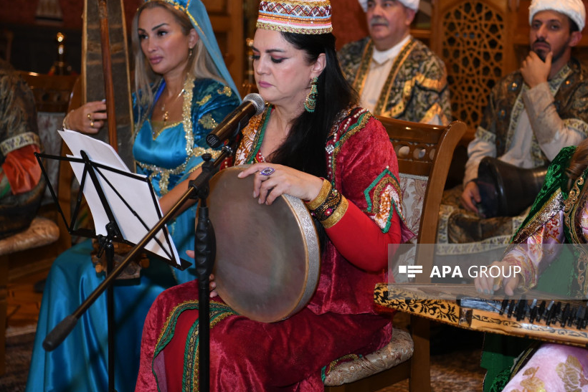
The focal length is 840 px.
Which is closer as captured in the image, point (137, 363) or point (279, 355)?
point (279, 355)

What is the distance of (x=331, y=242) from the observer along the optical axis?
2.38 m

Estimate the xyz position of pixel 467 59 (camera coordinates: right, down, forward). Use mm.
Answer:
(1006, -792, 4844)

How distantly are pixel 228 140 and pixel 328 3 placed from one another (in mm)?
678

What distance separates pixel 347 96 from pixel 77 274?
1.16m

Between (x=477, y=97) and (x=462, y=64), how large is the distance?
0.21 metres

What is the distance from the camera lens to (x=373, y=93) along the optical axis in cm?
439

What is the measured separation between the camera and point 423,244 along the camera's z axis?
2.68 m

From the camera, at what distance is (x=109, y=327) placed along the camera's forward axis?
7.47 feet

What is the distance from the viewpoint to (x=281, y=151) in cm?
245

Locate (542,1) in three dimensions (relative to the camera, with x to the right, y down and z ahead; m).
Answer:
(1.15, -0.90, 3.85)

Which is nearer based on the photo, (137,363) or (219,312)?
(219,312)

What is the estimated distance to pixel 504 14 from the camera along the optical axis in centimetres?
461

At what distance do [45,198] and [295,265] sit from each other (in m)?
2.37

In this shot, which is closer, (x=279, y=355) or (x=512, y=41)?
(x=279, y=355)

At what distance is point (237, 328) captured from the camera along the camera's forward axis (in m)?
2.27

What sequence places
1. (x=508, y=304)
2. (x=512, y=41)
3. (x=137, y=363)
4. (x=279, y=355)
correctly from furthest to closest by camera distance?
(x=512, y=41), (x=137, y=363), (x=279, y=355), (x=508, y=304)

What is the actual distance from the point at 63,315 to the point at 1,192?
82 centimetres

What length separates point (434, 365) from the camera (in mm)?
3721

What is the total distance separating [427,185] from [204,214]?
3.31ft

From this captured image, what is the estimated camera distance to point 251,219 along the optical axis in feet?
7.24

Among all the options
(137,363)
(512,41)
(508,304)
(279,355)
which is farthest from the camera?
(512,41)

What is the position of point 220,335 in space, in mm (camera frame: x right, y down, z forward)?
(-195, 369, 2240)
